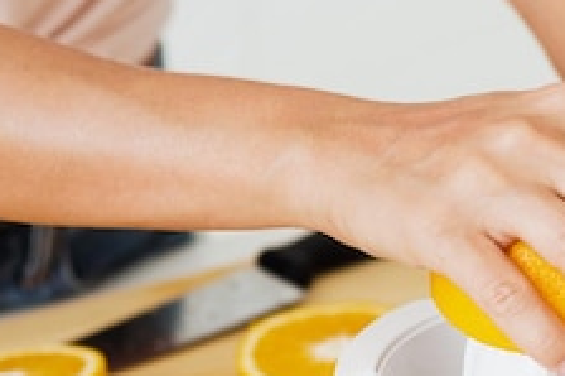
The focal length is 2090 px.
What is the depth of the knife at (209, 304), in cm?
133.2
